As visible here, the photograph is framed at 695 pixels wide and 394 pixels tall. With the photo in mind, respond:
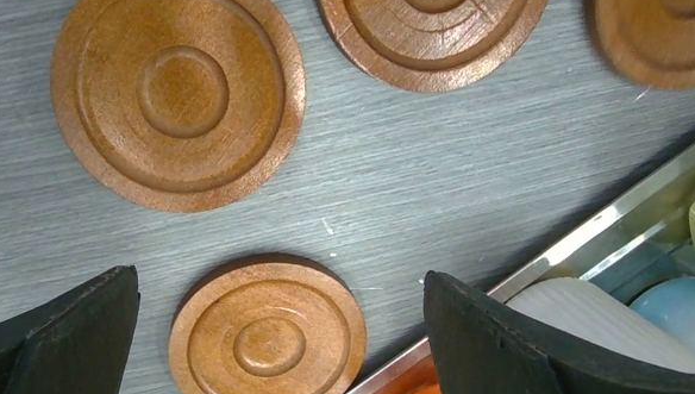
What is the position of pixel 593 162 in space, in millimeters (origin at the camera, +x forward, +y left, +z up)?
(300, -134, 19)

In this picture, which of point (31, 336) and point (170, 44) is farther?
point (170, 44)

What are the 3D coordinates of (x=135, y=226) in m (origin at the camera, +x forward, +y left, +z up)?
(0.245, 0.106, -0.015)

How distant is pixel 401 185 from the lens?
0.901ft

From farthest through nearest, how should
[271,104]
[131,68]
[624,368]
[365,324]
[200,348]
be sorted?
[365,324] > [200,348] > [271,104] > [131,68] > [624,368]

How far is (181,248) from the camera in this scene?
0.255 metres

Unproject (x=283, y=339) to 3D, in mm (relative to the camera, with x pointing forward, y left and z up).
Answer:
(285, 36, -80)

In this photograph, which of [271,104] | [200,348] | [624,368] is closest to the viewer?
[624,368]

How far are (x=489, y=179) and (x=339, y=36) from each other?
115mm

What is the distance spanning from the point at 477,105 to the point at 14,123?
0.724 feet

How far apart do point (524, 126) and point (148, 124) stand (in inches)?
7.45

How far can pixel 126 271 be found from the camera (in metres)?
0.135

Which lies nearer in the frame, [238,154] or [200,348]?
[238,154]

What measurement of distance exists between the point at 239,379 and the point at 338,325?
64 mm

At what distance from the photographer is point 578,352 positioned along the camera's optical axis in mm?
88

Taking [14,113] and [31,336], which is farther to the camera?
[14,113]

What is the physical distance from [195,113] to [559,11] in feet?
0.596

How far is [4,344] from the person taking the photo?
0.080m

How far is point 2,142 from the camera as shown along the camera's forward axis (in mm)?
216

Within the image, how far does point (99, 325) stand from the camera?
0.112 m

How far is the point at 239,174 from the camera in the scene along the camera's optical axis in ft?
0.786

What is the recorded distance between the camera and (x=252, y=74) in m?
0.227

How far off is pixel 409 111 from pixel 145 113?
0.416 feet
